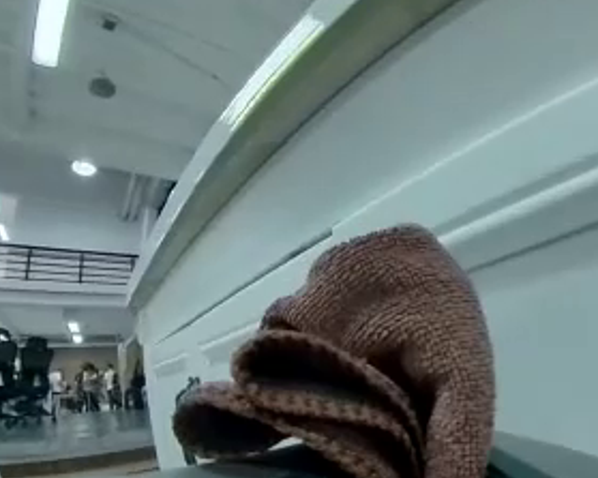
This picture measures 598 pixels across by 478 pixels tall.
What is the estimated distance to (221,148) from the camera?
28.2cm

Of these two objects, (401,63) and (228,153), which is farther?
(228,153)

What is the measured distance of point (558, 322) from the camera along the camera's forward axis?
3.36 inches

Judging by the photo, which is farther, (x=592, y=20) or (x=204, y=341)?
(x=204, y=341)

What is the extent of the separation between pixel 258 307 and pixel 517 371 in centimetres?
20.6

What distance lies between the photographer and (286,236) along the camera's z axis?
0.246 m

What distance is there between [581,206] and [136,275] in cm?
64.4

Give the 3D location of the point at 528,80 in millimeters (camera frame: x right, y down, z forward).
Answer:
(89, -71, 106)

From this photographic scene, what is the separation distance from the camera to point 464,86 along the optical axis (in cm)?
13.4

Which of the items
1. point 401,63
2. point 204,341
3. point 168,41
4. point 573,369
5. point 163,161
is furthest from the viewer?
point 163,161

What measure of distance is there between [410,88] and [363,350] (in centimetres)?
14.5

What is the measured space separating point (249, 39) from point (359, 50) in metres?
2.699

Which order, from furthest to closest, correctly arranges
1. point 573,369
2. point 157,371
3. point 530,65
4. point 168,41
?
1. point 168,41
2. point 157,371
3. point 530,65
4. point 573,369

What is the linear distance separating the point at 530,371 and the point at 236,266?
0.264m

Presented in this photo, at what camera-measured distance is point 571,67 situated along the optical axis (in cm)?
9.0

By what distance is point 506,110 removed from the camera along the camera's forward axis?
112mm

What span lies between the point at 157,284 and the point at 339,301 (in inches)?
21.96

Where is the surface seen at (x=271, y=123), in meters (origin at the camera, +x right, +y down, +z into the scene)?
(-0.024, -0.086, 0.252)

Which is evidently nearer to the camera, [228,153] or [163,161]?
[228,153]

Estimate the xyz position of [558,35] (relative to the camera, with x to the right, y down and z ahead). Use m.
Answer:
(0.099, -0.093, 0.096)

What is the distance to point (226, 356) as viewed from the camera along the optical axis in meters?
0.326

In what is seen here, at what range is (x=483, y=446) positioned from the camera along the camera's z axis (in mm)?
63

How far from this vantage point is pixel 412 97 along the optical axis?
16.1 cm
